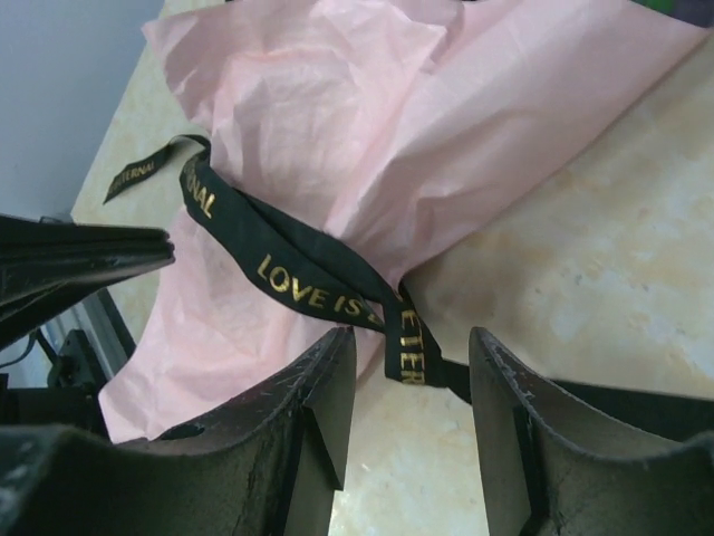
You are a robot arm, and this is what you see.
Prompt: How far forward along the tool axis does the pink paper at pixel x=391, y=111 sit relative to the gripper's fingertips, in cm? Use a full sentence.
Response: Only counting the approach direction, the pink paper at pixel x=391, y=111 is forward of the fingertip plane by 9.3 centimeters.

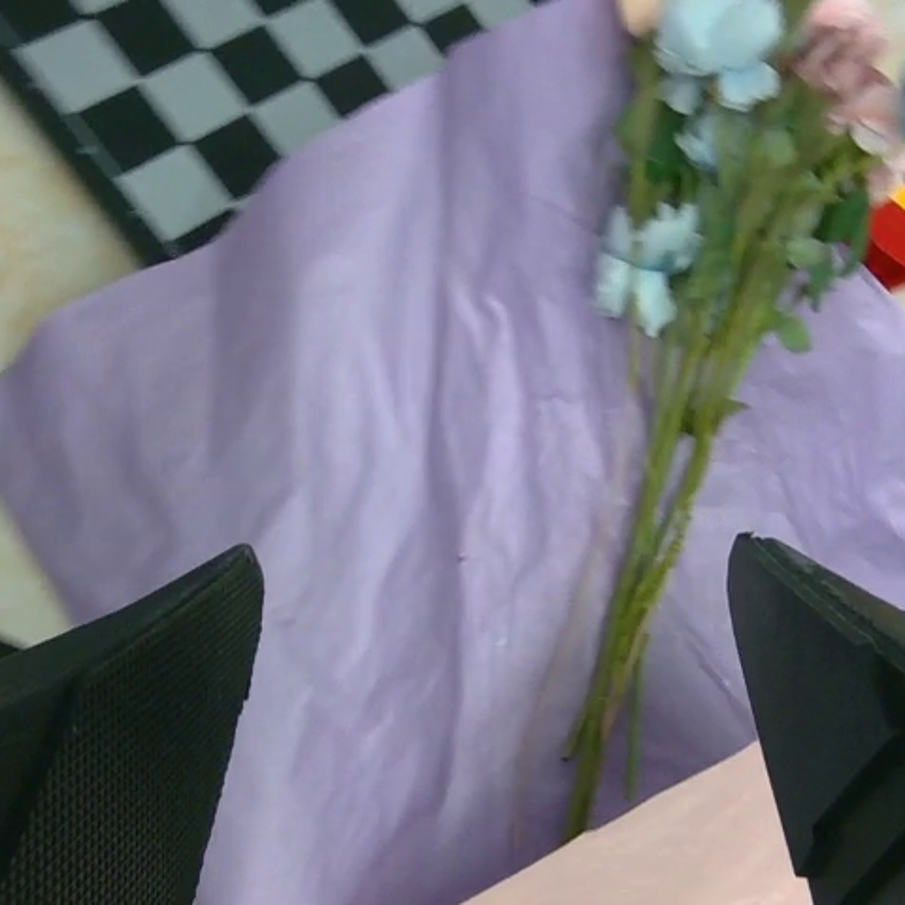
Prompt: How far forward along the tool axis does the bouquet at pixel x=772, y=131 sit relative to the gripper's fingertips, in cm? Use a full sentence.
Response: Only counting the approach direction, the bouquet at pixel x=772, y=131 is forward of the fingertip plane by 31.6 centimeters.

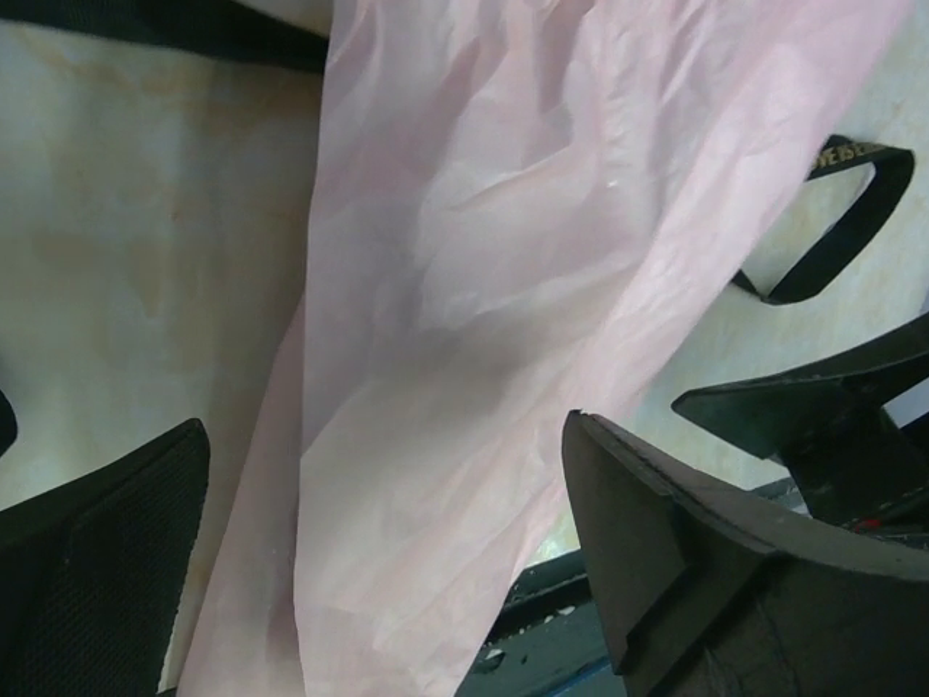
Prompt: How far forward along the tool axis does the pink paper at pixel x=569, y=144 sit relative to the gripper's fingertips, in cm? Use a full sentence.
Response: Only counting the approach direction, the pink paper at pixel x=569, y=144 is forward of the fingertip plane by 3.5 centimeters.

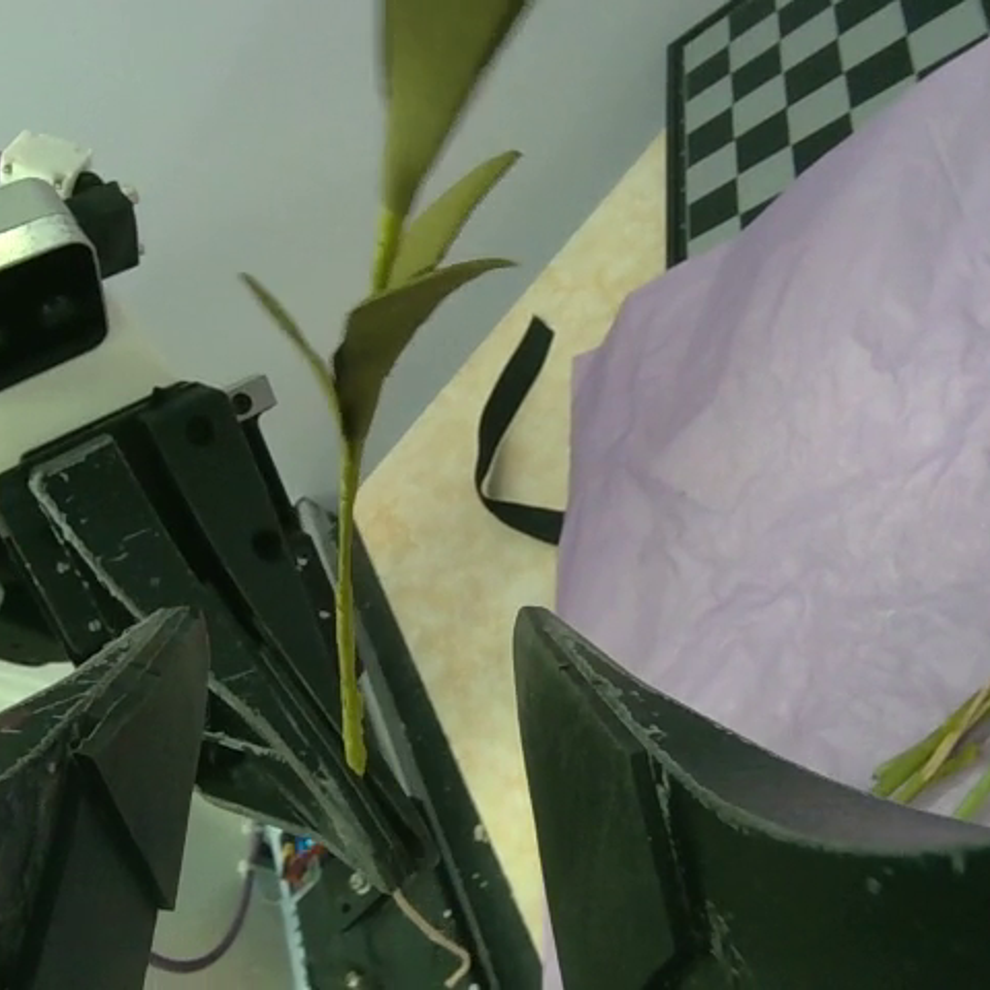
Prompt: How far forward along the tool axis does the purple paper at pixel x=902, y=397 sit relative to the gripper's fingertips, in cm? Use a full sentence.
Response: Only counting the approach direction, the purple paper at pixel x=902, y=397 is forward of the fingertip plane by 22.4 centimeters.

